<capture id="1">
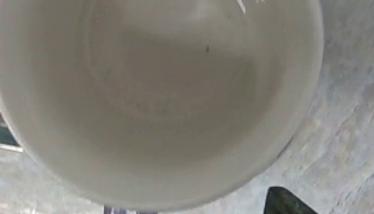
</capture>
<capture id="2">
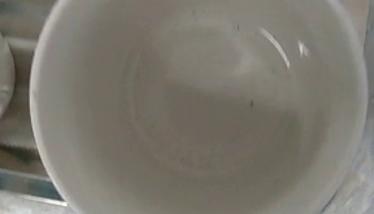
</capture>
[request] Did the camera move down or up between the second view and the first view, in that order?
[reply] Down
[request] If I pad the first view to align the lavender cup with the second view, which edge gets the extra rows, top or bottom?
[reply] Top
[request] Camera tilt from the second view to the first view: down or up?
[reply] Down
